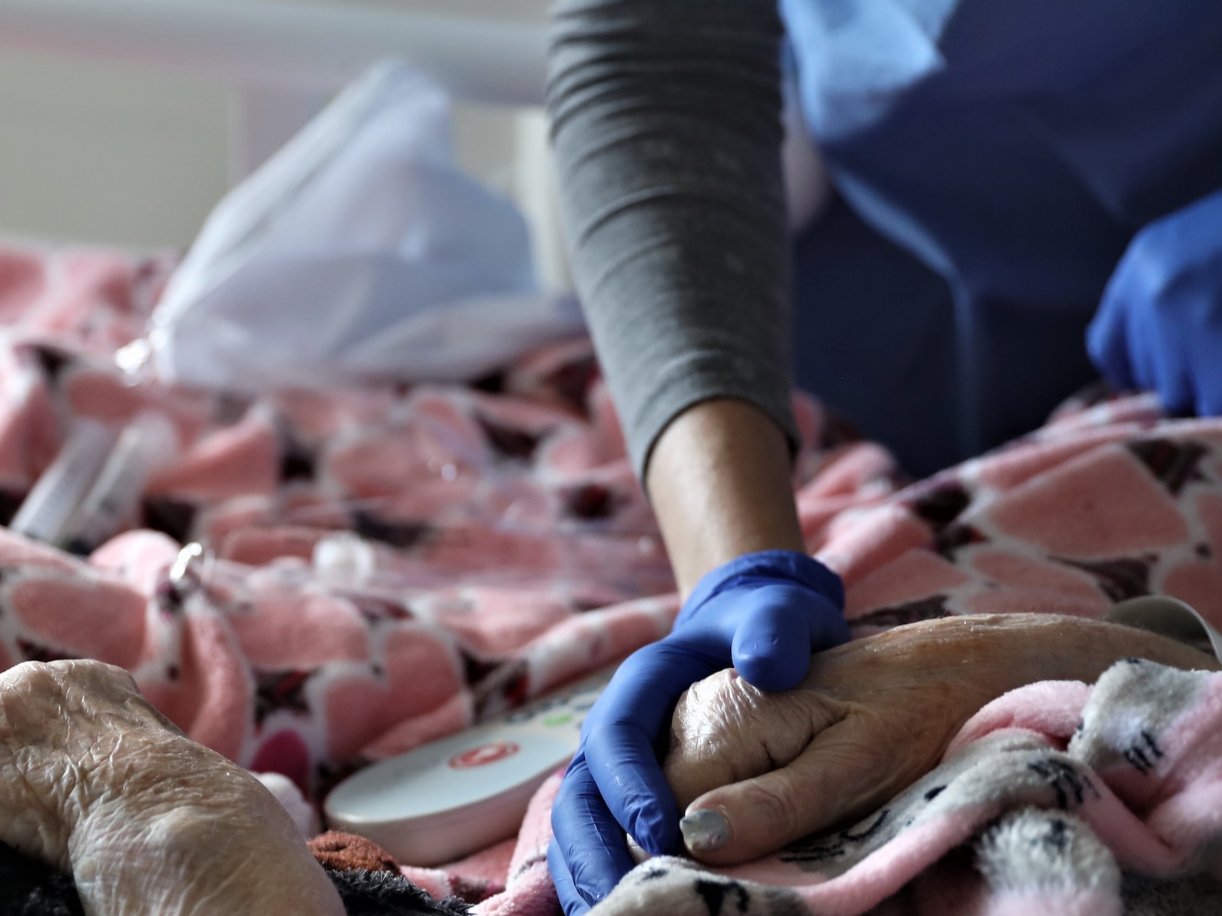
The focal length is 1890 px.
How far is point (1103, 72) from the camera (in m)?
1.019
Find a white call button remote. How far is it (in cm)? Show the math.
Location: (464, 779)
Opposite edges: (338, 828), (615, 665)
Size in pixels = sqrt((615 - 338)^2 + (828 - 665)^2) = 321 px
True size: about 13.3 cm
Distance = focal length * true size / size in pixels = 1890 * 13.3 / 321 = 78.3 cm
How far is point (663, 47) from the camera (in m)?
0.958
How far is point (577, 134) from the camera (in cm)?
97.4
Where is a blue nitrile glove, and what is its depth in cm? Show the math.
Location: (645, 695)
Opposite edges: (550, 873), (802, 556)
Size in pixels = sqrt((802 - 550)^2 + (873 - 556)^2) = 405 px
True size: about 14.4 cm
Distance = focal length * true size / size in pixels = 1890 * 14.4 / 405 = 67.2 cm
